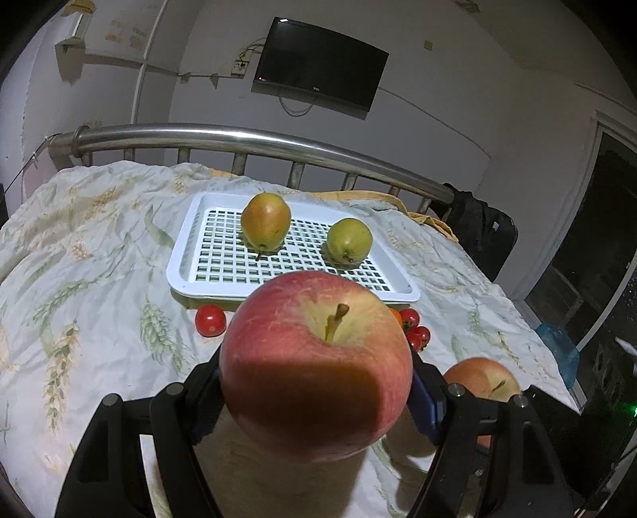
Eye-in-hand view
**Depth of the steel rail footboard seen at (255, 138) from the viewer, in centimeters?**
approximately 46.6 cm

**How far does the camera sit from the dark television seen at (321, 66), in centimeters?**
approximately 106.3 cm

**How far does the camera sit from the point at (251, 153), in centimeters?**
approximately 48.9 cm

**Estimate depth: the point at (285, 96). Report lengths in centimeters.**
approximately 122.1 cm

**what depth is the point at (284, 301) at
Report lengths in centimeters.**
approximately 8.4 cm

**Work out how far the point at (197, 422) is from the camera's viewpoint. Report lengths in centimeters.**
approximately 6.3 cm

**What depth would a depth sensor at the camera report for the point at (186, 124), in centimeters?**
approximately 41.0 cm

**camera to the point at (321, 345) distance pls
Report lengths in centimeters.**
approximately 7.7 cm

